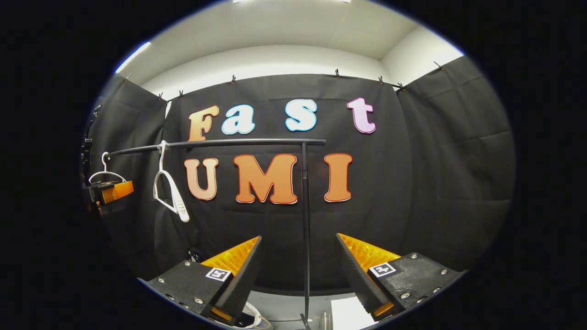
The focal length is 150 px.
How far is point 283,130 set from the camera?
2.997 ft

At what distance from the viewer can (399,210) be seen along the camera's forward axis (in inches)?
32.82

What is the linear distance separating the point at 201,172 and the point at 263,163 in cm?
48.6

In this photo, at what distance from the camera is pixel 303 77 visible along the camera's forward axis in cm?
94.5

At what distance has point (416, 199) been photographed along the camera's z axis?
0.797 metres

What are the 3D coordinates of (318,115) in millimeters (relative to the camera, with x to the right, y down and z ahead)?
(160, -399, 910)

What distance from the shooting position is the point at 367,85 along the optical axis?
91.6cm

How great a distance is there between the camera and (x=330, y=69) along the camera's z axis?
0.964 metres

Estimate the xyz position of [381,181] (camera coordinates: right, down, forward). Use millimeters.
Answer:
(581, 102, 862)

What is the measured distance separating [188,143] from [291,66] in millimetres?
1150

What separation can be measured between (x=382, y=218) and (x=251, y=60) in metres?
1.882

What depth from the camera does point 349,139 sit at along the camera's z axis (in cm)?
89.3

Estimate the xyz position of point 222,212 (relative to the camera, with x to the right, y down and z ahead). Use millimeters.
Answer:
(-504, 345, 882)

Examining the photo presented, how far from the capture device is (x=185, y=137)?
92.4cm

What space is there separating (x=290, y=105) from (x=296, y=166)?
0.482 m

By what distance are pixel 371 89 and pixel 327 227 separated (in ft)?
4.036

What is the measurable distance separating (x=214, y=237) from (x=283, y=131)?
3.386 ft

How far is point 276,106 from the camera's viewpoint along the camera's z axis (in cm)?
93.1
